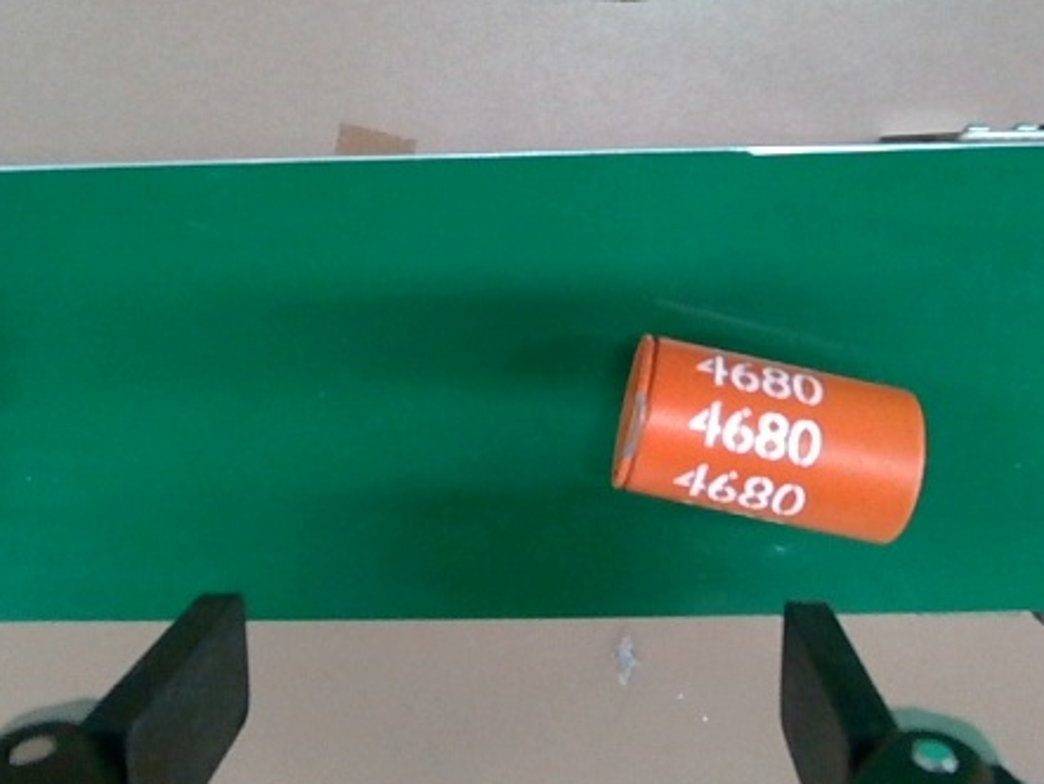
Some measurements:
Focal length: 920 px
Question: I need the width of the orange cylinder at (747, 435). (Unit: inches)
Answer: 1.7 in.

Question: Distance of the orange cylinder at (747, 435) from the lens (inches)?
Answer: 9.5 in.

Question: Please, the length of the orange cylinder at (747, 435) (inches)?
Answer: 3.2 in.

